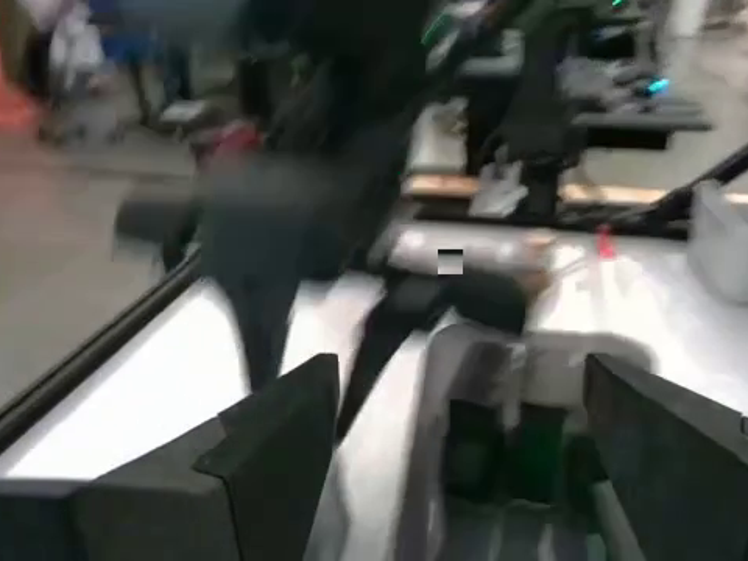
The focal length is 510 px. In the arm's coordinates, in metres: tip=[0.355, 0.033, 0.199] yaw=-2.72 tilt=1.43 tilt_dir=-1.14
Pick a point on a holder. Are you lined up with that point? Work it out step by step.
Holder: at (515, 421)
Going straight down, the gripper lands: below the picture
Error right in the picture ≈ 0.041 m
Error up in the picture ≈ 0.120 m
Picture right, in the arm's axes = (cos(yaw), sin(yaw)) = (cos(-2.72), sin(-2.72)) = (-0.912, -0.409)
Picture up, in the arm's axes = (-sin(yaw), cos(yaw)) = (0.409, -0.912)
Move = error right × picture right + error up × picture up = 0.041 × (-0.912, -0.409) + 0.120 × (0.409, -0.912) = (0.012, -0.126) m
Target = tip + move = (0.355, 0.033) + (0.012, -0.126) = (0.367, -0.093) m
Length of the move = √(0.012² + (-0.126)²) = 0.127 m
Lined up (within 0.02 m)? 0.127 ≥ 0.02, so no
